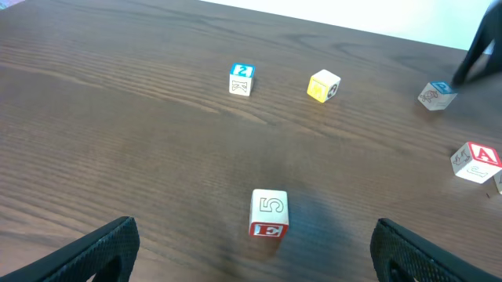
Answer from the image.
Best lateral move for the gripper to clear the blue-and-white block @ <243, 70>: right.
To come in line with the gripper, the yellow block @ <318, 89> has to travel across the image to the left.
